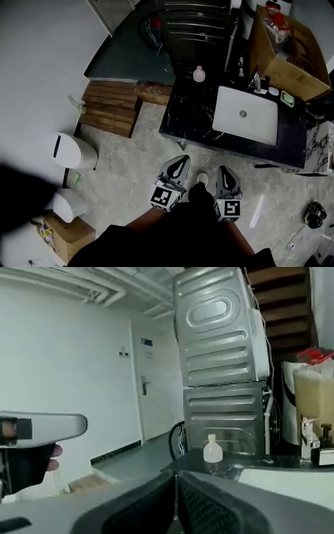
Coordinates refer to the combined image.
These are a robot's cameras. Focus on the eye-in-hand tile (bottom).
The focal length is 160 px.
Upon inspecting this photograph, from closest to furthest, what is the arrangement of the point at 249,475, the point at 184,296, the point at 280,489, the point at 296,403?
the point at 280,489 < the point at 249,475 < the point at 296,403 < the point at 184,296

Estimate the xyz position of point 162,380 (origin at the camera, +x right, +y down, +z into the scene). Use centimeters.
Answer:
(-9.6, -38.9, 315.7)

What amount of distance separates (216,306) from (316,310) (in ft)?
5.83

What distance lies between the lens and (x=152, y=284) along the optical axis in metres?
1.94

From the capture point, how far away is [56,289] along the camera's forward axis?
5.353 feet

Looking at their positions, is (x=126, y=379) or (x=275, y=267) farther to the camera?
(x=126, y=379)

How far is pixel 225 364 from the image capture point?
0.89 meters

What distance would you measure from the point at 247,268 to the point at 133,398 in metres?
2.37

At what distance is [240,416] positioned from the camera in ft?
2.87

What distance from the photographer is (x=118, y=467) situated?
75.87 inches

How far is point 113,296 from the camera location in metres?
1.98

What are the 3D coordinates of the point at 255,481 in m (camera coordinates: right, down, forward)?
(0.283, 0.268, 0.457)

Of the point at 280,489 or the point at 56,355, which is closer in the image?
the point at 280,489

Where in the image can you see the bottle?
(212, 452)

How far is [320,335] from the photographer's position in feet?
5.01

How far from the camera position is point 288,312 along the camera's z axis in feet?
5.12

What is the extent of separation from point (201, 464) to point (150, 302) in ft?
9.93

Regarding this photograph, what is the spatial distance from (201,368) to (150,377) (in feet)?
6.63
